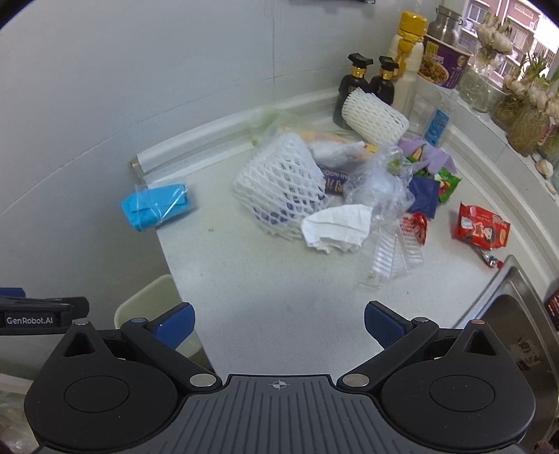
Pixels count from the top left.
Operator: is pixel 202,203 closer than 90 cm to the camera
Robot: yes
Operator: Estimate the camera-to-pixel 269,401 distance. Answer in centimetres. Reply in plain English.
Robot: Approximately 4.7 cm.
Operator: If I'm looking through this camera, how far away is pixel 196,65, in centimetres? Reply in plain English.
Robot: Close to 27.6 cm.
